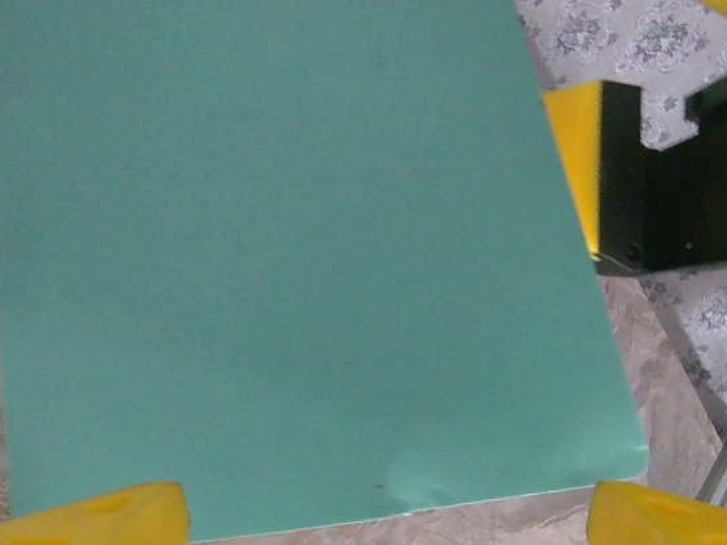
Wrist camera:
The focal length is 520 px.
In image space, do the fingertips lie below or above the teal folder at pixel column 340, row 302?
below
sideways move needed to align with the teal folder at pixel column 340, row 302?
1.4 cm left
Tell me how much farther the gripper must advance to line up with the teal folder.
7.5 cm
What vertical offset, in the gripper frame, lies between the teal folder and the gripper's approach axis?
0.8 cm up
